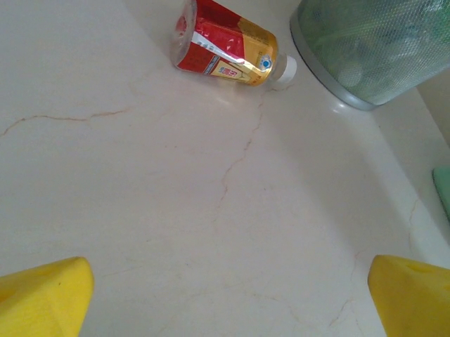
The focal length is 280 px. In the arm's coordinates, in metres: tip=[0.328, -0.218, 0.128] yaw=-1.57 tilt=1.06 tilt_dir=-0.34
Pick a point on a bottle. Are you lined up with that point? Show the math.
Bottle: at (216, 42)
Going straight down, the gripper lands at: (142, 296)
Error right in the image ≈ 0.020 m
Error up in the image ≈ 0.198 m
Image right, in the arm's axes = (cos(yaw), sin(yaw)) = (cos(-1.57), sin(-1.57)) = (0.001, -1.000)
Image up, in the arm's axes = (-sin(yaw), cos(yaw)) = (1.000, 0.001)
Move = error right × image right + error up × image up = 0.020 × (0.001, -1.000) + 0.198 × (1.000, 0.001) = (0.198, -0.020) m
New position = tip + move = (0.328, -0.218) + (0.198, -0.020) = (0.526, -0.238) m
Distance to move = √(0.198² + (-0.020)²) = 0.199 m
Lined up (within 0.02 m)? 0.199 ≥ 0.02, so no
